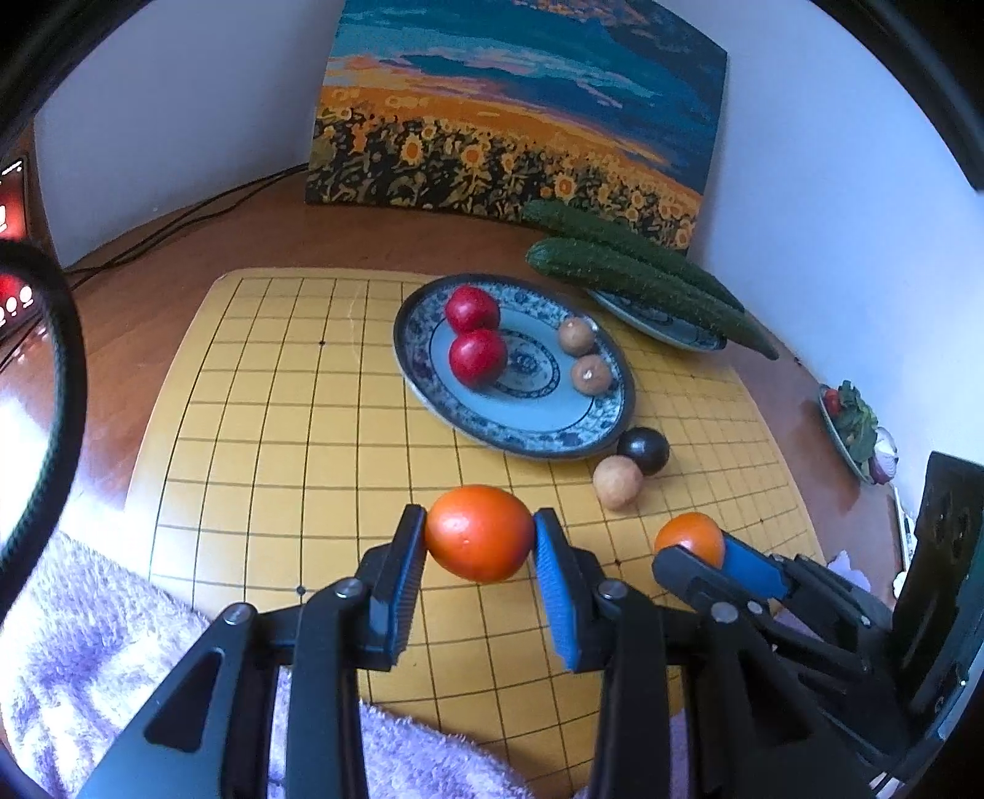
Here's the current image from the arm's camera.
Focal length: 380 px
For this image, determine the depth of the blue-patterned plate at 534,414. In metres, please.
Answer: Around 0.202 m.
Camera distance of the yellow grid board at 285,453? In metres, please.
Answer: I'd say 0.155 m.
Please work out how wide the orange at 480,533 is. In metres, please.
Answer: Best guess: 0.032 m.
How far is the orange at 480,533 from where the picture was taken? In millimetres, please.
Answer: About 104 mm.
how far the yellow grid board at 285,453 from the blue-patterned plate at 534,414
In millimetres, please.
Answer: My estimate is 129 mm.
